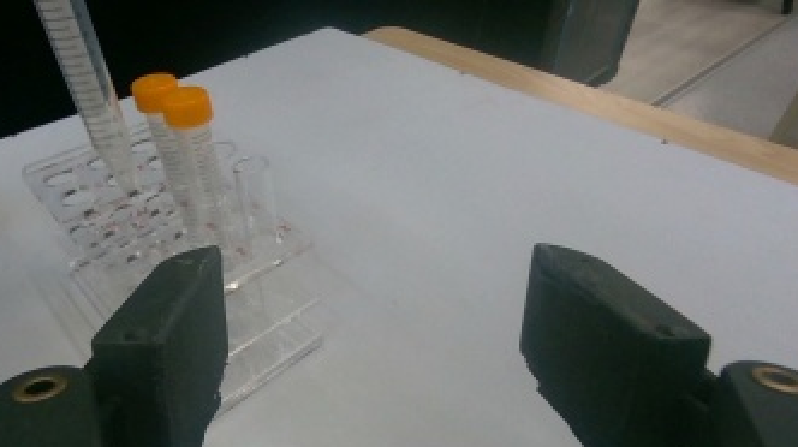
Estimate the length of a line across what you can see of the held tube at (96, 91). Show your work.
Physical span: about 1.6 cm
Opposite edges: (72, 100), (111, 86)
Span in the image = sqrt((111 - 72)^2 + (100 - 86)^2) = 41 px
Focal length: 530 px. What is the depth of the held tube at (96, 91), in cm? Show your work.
Depth = focal length * physical span / span in the image = 530 * 1.6 / 41 = 20.7 cm
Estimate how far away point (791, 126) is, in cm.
130.3
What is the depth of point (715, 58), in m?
2.27
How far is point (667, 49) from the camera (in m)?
2.35
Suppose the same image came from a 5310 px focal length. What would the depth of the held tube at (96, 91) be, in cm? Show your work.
Depth = focal length * physical span / span in the image = 5310 * 1.6 / 41 = 207.2 cm
